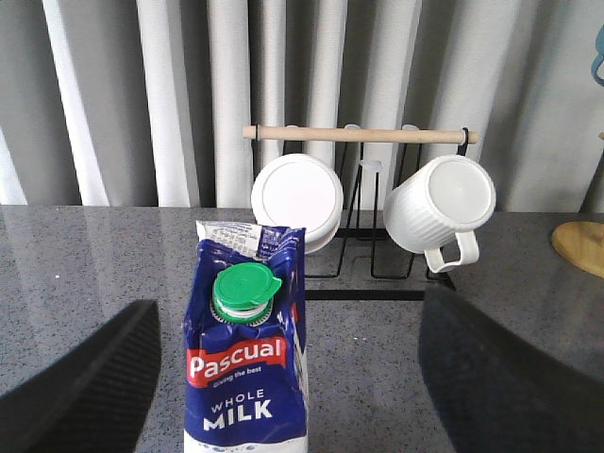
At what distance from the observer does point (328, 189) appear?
42.6 centimetres

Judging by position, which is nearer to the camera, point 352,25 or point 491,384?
point 491,384

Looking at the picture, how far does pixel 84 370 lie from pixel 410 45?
559mm

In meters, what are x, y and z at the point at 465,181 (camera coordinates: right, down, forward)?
(0.153, -0.023, 0.436)

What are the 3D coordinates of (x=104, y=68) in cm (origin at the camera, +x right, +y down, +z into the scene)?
(-24.4, -16.9, 57.3)

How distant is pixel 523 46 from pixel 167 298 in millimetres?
548

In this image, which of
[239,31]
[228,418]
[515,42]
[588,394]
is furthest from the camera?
[515,42]

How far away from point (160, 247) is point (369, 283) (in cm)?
26.2

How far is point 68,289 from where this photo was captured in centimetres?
50.7

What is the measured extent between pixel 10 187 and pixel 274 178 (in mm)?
424

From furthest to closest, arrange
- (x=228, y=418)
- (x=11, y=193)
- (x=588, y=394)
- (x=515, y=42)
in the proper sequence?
(x=11, y=193) > (x=515, y=42) > (x=228, y=418) > (x=588, y=394)

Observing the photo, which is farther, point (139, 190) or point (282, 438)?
point (139, 190)

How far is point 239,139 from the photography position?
61.5cm

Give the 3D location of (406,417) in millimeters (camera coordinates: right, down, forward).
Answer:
(87, 178, 391)

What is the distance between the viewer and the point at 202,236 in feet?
0.84

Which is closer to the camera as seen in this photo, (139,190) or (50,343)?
(50,343)

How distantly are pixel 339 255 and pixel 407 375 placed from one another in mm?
184

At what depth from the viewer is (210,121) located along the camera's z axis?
0.64 metres

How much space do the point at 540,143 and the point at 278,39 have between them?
0.40 m

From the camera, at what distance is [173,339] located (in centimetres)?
45.2

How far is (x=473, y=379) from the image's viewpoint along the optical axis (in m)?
0.09

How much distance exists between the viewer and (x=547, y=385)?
0.231 ft

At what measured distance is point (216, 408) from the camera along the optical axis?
0.23 metres
